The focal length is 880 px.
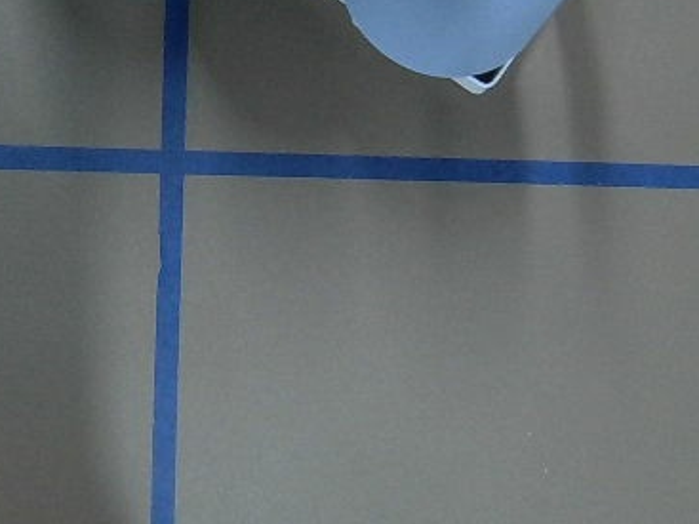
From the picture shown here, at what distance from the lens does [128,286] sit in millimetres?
367

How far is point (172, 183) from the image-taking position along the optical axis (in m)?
0.369

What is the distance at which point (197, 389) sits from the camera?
1.215 ft

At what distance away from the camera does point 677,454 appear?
1.288 ft

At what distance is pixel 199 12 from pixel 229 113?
0.144ft

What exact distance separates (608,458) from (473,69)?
183 mm

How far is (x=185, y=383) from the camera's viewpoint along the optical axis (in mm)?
370

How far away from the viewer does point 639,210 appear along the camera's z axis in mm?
391

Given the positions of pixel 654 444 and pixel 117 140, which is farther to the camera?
pixel 654 444

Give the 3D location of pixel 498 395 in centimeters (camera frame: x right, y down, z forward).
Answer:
(6.4, 5.8, 38.4)

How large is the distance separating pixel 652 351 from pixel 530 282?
0.061 metres

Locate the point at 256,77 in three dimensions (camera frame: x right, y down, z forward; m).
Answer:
(-0.040, -0.078, 0.373)

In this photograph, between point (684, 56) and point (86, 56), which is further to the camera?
point (684, 56)

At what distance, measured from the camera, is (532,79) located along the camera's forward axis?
38.6cm

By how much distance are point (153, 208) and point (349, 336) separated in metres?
0.100

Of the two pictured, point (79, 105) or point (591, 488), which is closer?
point (79, 105)

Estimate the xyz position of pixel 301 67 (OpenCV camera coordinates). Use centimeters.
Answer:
(-2.0, -8.2, 37.5)

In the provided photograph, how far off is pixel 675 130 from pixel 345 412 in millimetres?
186

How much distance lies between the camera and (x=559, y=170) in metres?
0.387

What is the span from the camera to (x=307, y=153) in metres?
0.375

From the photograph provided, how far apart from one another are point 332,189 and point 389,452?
116mm
